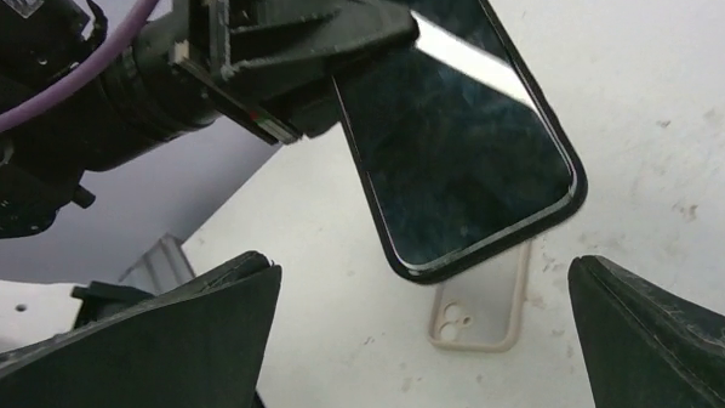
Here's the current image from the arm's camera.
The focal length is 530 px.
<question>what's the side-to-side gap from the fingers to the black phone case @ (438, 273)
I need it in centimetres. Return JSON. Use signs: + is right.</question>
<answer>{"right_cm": 0.5}</answer>
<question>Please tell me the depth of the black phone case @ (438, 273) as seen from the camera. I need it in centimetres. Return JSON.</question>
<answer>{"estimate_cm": 17.8}</answer>
